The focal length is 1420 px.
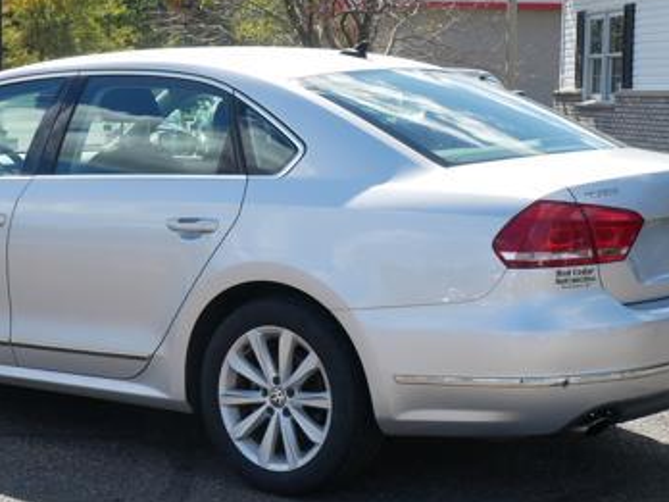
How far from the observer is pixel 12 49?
47.2 m

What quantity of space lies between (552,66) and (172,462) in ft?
125

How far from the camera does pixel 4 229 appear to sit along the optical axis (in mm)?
5605

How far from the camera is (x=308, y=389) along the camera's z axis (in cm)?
495

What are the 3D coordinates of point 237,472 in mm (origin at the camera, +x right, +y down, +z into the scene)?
(-352, 802, 5153)

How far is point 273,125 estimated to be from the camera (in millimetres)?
5127

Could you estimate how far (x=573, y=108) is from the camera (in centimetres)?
2377

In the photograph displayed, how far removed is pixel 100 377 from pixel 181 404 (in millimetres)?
378

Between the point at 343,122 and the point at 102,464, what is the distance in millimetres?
1633

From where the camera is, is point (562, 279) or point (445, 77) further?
point (445, 77)

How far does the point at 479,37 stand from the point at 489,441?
32566 mm

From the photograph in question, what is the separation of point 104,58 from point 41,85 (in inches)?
11.4

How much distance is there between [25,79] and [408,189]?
6.57 feet

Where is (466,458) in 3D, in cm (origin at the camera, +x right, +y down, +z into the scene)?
(51, 80, 554)

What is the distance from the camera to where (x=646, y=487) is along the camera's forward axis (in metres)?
5.16

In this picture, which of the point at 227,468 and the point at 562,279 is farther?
the point at 227,468

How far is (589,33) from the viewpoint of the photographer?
78.8 feet

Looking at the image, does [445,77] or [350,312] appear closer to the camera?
[350,312]

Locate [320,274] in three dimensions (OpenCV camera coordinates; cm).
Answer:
(-5, 8, 477)

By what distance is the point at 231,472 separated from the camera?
5343 mm

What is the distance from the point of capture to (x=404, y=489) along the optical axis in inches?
202
